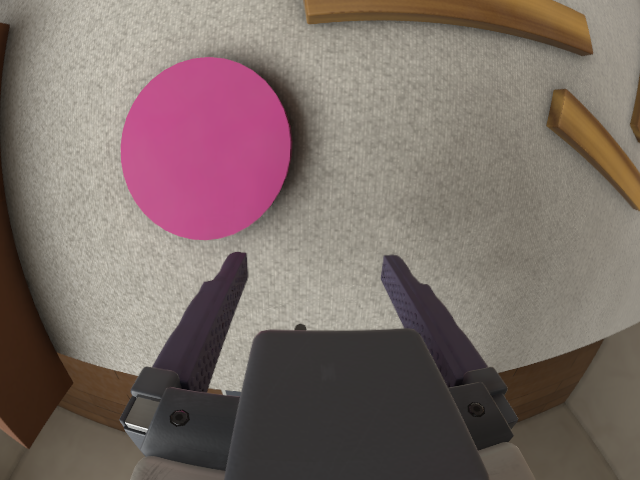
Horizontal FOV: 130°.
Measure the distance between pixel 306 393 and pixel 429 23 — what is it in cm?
23.3

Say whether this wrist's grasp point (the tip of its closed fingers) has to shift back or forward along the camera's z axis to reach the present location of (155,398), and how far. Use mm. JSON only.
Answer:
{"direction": "back", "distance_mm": 109}

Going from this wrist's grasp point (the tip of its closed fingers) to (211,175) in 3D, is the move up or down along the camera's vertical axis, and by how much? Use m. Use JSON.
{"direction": "up", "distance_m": 0.057}

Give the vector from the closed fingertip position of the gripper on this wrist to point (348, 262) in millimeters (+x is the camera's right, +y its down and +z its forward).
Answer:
(25, 2, 50)

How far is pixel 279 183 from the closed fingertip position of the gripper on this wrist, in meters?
0.057

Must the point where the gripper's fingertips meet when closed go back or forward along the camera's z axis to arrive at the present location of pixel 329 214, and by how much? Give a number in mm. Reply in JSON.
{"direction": "forward", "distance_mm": 36}

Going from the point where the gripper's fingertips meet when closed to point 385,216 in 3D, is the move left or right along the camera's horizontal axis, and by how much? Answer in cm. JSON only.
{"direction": "right", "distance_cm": 5.1}

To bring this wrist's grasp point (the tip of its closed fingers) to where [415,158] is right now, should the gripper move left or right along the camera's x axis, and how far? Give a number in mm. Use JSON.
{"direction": "right", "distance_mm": 72}

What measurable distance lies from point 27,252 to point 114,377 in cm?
155.8

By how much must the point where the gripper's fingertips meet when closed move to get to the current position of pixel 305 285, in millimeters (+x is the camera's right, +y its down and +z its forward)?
(-9, 20, 55)

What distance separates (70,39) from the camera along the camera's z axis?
13.4 centimetres

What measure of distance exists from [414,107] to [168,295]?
0.251 meters

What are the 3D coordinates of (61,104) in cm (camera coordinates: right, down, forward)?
(-23.0, -12.1, 15.5)

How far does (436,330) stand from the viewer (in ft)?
0.321

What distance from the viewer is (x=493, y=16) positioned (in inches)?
5.35

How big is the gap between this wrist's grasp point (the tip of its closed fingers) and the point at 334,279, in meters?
0.058

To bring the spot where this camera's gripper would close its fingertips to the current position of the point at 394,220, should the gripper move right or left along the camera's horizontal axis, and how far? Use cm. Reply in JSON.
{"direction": "right", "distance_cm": 5.9}

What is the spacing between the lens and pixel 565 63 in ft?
0.523

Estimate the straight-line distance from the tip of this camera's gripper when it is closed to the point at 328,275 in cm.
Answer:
5.5

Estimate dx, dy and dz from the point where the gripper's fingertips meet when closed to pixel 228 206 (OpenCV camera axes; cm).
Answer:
(-5.7, -3.8, 1.0)
